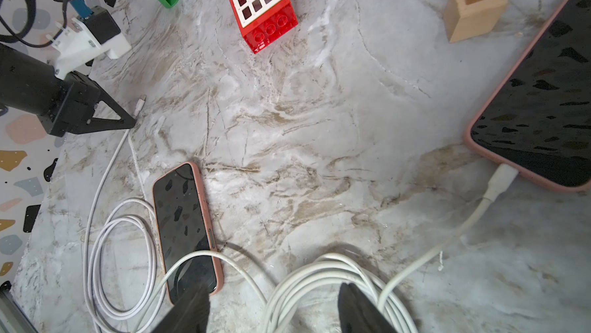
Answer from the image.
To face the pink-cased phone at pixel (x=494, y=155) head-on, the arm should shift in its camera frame up.
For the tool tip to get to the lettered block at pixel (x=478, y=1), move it 15.7 centimetres to the right, 11.8 centimetres up and 14.6 centimetres forward.
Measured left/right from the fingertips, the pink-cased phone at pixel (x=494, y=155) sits 16.4 centimetres to the right.
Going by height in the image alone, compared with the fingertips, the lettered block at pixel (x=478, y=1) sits higher.
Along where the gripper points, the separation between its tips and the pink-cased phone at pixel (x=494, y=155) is 9.2 centimetres.
